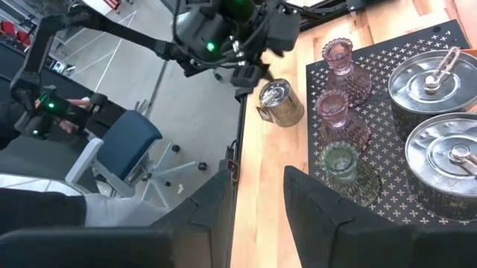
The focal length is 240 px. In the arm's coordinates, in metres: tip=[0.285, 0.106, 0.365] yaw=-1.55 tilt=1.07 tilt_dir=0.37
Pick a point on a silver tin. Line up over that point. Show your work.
Silver tin: pixel (441, 144)
Going straight down, the gripper lands at: (372, 266)
Gap right in the picture ≈ 0.104 m
Gap up in the picture ≈ 0.068 m
Picture right, in the arm's axes = (cos(yaw), sin(yaw)) = (cos(-1.55), sin(-1.55)) = (0.021, -1.000)
Picture up, in the arm's axes = (-sin(yaw), cos(yaw)) = (1.000, 0.021)
Move = gap right * picture right + gap up * picture up = 0.104 * (0.021, -1.000) + 0.068 * (1.000, 0.021) = (0.070, -0.103) m
New position = tip + move = (0.285, 0.106) + (0.070, -0.103) = (0.355, 0.003) m
Length of the move = sqrt(0.070^2 + (-0.103)^2) = 0.125 m
Already lined up (within 0.02 m)? 0.125 >= 0.02, so no
